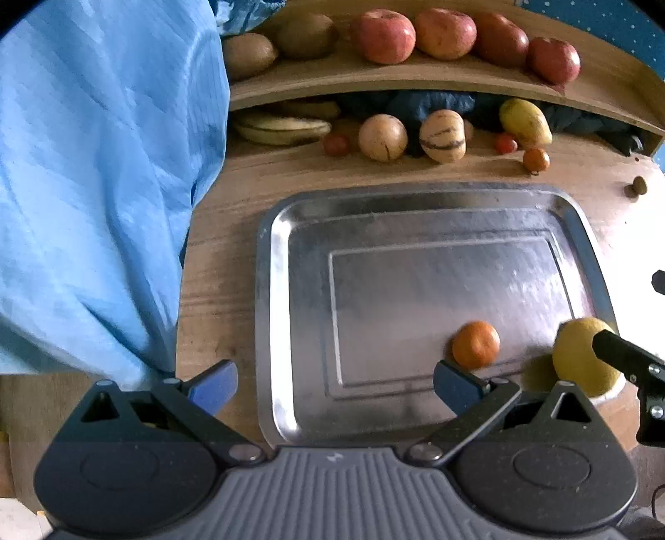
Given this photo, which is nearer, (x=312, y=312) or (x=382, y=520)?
(x=382, y=520)

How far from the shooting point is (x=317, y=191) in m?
0.24

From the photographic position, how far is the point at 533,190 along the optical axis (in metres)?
0.23

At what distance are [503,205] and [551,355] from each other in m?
0.13

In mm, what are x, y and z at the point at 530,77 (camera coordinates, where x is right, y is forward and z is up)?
(222, 236, 240)

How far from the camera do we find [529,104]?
234mm

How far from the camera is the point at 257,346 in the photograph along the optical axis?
0.18m

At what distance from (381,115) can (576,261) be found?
220 mm

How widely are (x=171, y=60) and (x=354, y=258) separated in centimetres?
22.3

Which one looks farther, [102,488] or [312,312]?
[312,312]

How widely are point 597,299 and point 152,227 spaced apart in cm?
35.4

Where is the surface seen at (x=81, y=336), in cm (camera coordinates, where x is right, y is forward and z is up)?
(-16.9, 15.5, -3.1)

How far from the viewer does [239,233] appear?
24.9 cm

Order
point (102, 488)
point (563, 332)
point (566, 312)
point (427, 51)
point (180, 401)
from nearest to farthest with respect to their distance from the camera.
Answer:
point (102, 488), point (180, 401), point (563, 332), point (566, 312), point (427, 51)

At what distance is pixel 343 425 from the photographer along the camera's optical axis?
0.591ft

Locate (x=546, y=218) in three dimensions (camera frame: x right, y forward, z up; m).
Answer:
(0.194, 0.232, 0.065)

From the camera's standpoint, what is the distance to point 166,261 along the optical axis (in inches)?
8.08

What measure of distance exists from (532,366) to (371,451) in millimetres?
181

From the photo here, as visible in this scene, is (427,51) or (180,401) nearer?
(180,401)

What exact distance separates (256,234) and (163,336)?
112 millimetres

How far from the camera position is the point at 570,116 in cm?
25.2

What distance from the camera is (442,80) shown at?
0.23 metres

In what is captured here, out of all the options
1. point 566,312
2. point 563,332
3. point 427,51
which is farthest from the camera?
point 427,51
